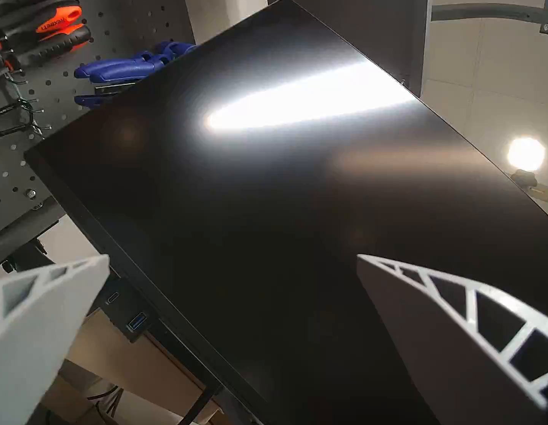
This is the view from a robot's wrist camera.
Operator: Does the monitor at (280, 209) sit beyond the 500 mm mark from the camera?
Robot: no
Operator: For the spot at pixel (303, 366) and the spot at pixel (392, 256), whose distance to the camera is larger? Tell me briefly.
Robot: The spot at pixel (392, 256) is deeper.
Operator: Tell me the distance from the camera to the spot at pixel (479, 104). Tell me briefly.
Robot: Roughly 1637 mm from the viewpoint.
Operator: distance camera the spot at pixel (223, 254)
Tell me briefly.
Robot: About 289 mm from the camera.
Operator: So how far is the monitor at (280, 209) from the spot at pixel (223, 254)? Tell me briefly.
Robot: Just about 63 mm.
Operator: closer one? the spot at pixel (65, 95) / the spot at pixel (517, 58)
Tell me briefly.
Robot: The spot at pixel (65, 95) sits closer.
